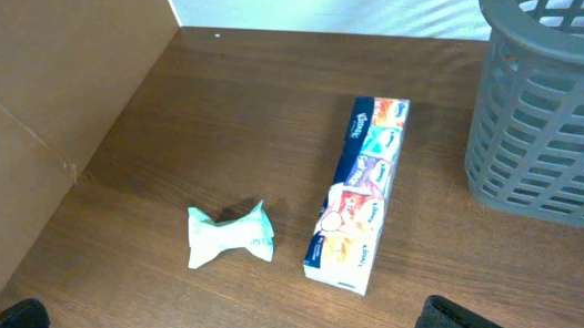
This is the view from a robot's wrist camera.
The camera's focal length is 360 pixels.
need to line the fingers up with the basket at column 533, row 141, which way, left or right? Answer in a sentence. Pretty sure it's right.
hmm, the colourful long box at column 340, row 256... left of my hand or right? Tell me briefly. Right.
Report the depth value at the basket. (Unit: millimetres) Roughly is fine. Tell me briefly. Close to 299 mm.
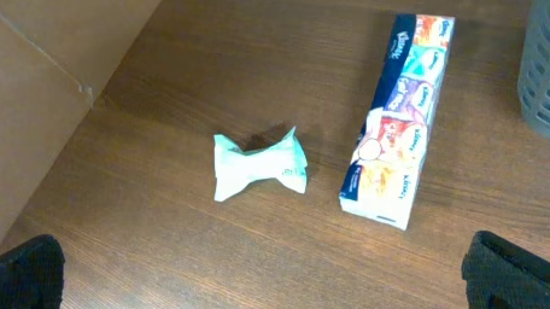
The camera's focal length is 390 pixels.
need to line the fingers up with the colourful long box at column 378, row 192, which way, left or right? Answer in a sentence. Pretty sure it's right.
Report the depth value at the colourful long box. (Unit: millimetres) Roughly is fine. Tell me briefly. Close to 405 mm.
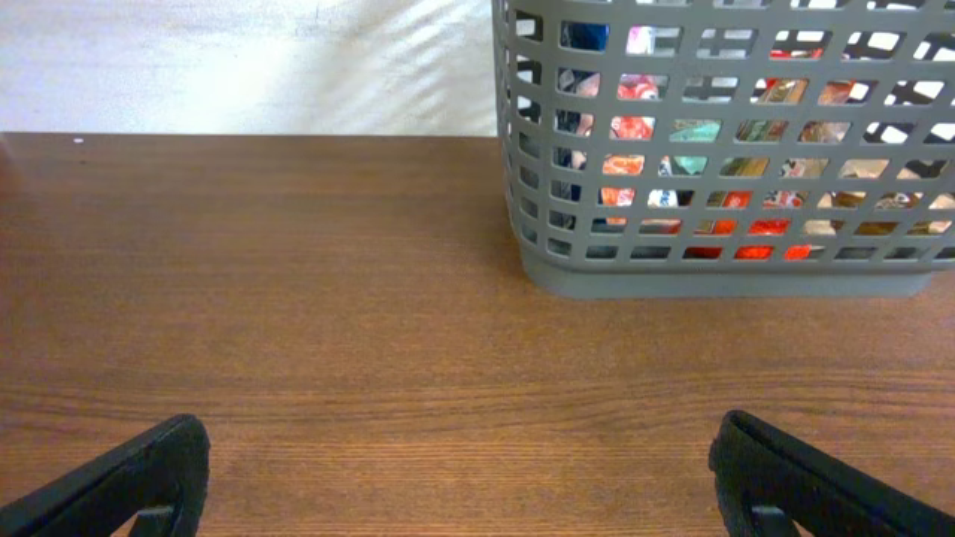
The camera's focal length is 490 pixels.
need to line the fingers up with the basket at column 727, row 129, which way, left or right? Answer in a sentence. Pretty sure it's right.
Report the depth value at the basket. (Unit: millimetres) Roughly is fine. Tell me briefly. Close to 263 mm.
